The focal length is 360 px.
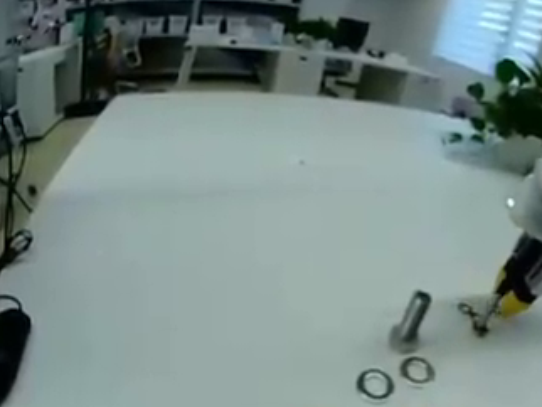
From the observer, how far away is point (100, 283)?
37.9cm

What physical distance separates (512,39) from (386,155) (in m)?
3.275

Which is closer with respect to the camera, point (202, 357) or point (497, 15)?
point (202, 357)

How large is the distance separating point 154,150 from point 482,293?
0.648m

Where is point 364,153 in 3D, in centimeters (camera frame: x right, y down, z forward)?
(20.6, -11.5, 78.3)

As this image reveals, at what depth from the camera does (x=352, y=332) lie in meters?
0.339

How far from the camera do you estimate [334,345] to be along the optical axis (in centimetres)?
32.4

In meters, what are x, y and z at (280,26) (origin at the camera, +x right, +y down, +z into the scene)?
(-0.006, -1.771, 3.271)

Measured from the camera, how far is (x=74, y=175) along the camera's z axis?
60.2cm

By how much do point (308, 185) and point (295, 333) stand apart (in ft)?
1.063

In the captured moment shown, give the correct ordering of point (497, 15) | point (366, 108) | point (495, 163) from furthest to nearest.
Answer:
1. point (497, 15)
2. point (366, 108)
3. point (495, 163)

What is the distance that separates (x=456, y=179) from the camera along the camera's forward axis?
0.735 m

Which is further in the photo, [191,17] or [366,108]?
[191,17]

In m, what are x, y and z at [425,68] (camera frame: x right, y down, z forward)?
(1.882, -1.844, 4.130)

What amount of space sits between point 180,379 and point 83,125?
3679 mm

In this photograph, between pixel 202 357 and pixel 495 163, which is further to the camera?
pixel 495 163

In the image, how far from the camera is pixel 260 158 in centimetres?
70.0

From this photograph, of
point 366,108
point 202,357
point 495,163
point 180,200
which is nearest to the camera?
point 202,357

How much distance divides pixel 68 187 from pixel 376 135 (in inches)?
29.54

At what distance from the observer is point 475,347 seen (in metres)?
0.318

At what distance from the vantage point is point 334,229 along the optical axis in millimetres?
501

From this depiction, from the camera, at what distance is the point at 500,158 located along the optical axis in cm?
87.2

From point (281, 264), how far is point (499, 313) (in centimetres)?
28.0
